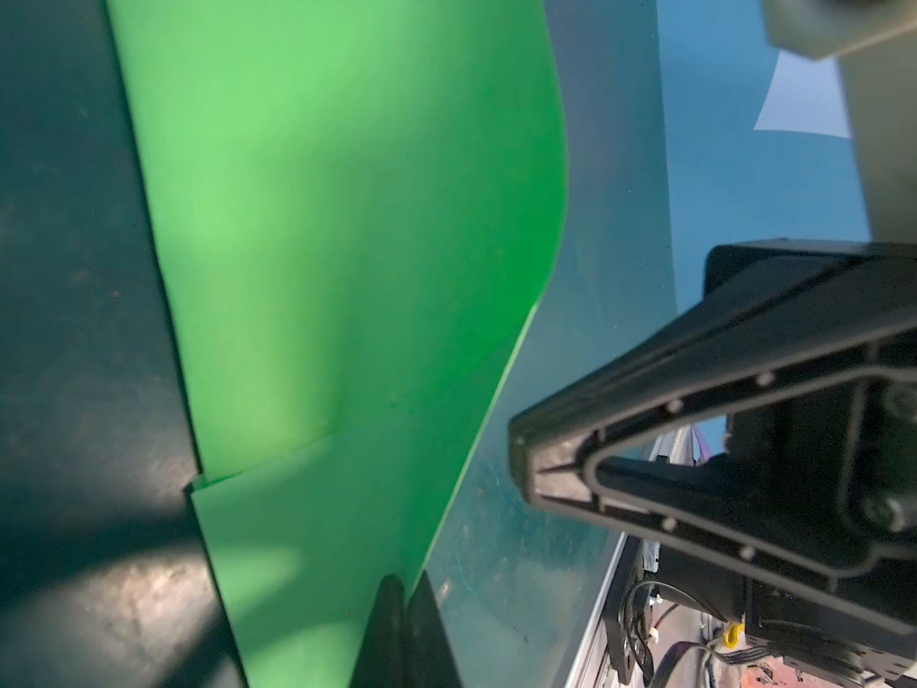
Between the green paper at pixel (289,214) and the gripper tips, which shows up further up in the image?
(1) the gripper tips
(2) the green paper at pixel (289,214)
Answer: (2)
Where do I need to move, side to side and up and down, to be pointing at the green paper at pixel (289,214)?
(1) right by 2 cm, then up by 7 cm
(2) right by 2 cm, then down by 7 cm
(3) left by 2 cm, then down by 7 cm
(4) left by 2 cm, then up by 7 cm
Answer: (4)
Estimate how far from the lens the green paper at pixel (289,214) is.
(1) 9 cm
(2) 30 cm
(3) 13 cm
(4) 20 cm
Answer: (1)
